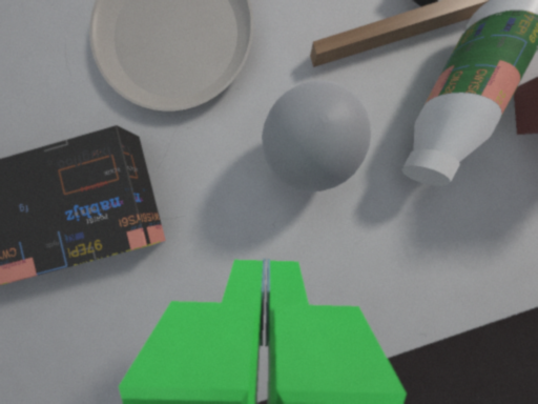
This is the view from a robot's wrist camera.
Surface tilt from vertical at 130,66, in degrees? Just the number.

90

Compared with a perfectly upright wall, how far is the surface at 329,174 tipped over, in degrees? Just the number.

39

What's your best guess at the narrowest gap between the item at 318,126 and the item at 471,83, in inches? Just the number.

1.4

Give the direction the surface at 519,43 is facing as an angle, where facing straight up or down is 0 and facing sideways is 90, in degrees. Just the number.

2

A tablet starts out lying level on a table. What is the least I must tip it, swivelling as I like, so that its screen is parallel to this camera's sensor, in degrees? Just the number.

2

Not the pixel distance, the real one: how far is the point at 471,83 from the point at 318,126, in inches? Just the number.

4.4

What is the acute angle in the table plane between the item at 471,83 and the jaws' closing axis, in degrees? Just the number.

64

